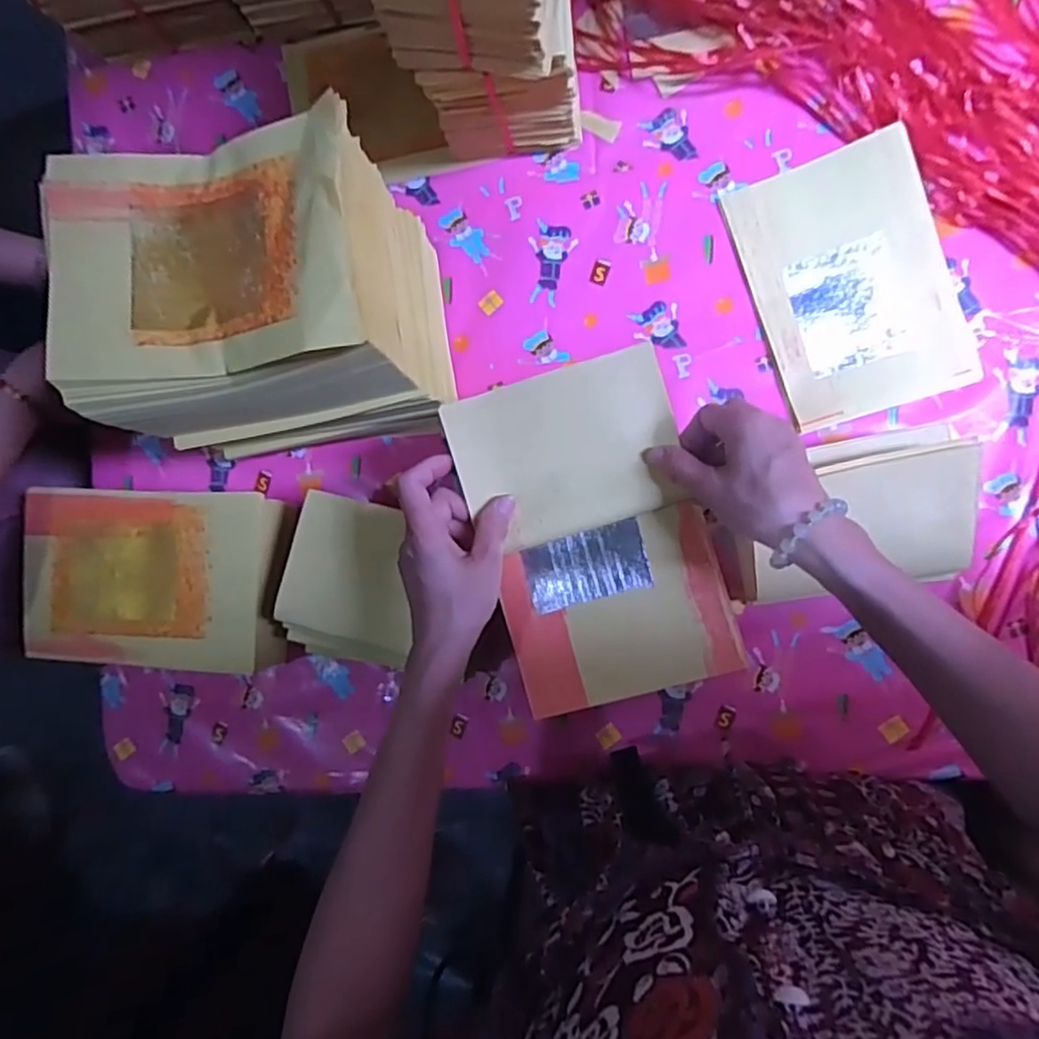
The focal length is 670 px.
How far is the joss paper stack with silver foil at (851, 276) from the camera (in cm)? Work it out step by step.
Edge pixels: (813, 160), (896, 407)
True size ≈ 22.9 cm
Apparent size = sqrt((896 - 813)^2 + (407 - 160)^2) = 261 px
Depth = focal length * true size / apparent size = 670 * 22.9 / 261 = 58.8 cm
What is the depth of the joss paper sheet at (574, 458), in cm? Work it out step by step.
Edge pixels: (459, 483), (674, 419)
True size ≈ 15.9 cm
Apparent size = sqrt((674 - 459)^2 + (483 - 419)^2) = 224 px
Depth = focal length * true size / apparent size = 670 * 15.9 / 224 = 47.6 cm
